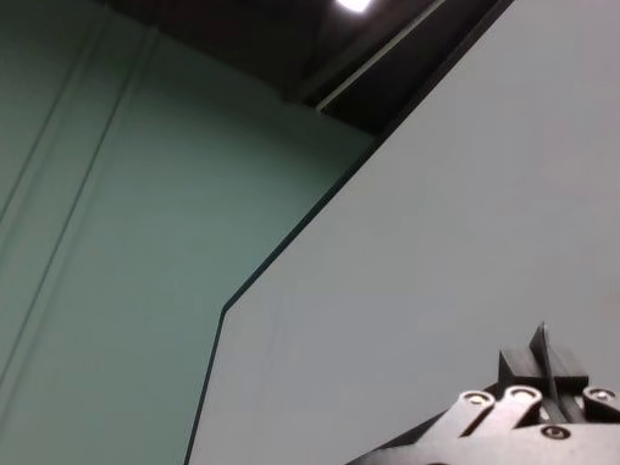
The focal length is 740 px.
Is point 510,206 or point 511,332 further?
point 510,206

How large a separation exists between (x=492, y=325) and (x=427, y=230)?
133 millimetres

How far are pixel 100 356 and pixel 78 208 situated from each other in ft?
1.14

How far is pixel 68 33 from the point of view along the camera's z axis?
190.3 cm

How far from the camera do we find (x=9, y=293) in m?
1.47

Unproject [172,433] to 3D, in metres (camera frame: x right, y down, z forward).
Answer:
(-0.276, 0.407, 1.509)

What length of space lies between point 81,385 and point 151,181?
0.55 meters

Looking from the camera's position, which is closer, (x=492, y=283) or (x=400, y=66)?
(x=492, y=283)

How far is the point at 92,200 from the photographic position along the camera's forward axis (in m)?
1.68

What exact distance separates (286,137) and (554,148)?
1.79 meters

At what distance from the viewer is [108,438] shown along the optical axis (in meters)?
1.43

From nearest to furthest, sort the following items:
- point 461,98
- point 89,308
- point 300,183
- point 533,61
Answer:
point 533,61, point 461,98, point 89,308, point 300,183

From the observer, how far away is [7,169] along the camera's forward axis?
5.268ft

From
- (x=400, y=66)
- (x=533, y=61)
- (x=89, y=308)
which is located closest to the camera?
(x=533, y=61)

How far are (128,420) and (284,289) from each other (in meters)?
0.82

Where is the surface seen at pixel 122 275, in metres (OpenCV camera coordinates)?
(-0.405, 0.093, 1.630)

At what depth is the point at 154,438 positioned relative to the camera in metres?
1.48

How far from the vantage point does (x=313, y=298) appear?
2.266ft

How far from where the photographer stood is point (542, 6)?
0.51 m

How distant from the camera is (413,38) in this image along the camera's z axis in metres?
2.30

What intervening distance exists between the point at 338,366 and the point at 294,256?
0.24 meters

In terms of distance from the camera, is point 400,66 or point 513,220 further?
point 400,66

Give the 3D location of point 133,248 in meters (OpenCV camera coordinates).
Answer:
(-0.394, 0.036, 1.682)
